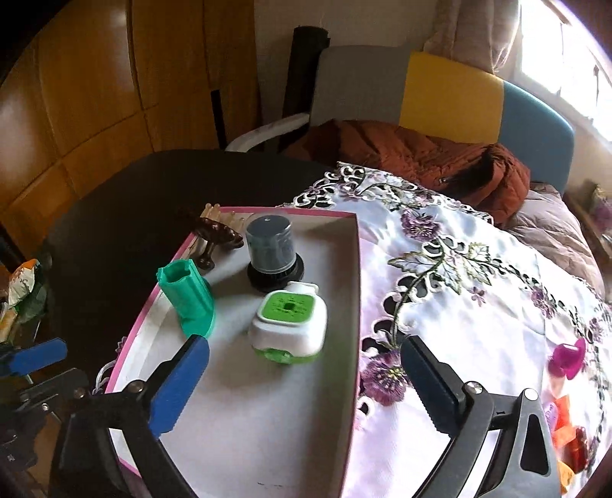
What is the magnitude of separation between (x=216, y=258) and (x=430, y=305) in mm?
235

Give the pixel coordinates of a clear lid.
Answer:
(270, 249)

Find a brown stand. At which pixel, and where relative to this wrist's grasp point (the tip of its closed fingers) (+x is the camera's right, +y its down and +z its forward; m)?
[218,238], offset (-0.087, -0.067, 0.096)

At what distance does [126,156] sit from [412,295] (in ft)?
3.301

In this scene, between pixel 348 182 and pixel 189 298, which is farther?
pixel 348 182

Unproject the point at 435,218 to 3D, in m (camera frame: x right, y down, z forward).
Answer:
(0.194, -0.074, 0.306)

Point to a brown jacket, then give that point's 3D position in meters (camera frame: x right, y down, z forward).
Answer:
(440, 161), at (0.361, -0.283, 0.503)

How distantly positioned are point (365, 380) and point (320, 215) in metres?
0.182

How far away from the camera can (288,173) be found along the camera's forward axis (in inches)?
15.64

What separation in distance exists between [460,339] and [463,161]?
20.91 inches

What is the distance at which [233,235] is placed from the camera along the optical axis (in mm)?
229

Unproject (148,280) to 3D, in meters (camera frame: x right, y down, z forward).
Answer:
(-0.186, 0.015, 0.238)

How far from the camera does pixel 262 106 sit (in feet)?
3.824

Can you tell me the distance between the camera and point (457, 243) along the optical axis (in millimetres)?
271

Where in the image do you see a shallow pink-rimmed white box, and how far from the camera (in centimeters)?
(356, 268), 21.0 centimeters

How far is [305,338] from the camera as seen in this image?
143 mm

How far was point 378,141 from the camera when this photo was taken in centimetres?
57.6

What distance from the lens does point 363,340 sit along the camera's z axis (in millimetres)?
192

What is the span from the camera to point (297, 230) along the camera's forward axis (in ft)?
0.909

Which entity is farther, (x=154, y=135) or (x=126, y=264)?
(x=154, y=135)
